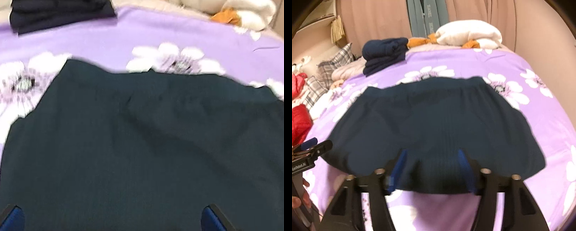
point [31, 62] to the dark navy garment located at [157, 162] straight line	33.0 centimeters
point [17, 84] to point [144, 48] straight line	30.1 centimeters
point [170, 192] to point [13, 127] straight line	20.4 centimeters
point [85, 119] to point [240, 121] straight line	23.7 centimeters
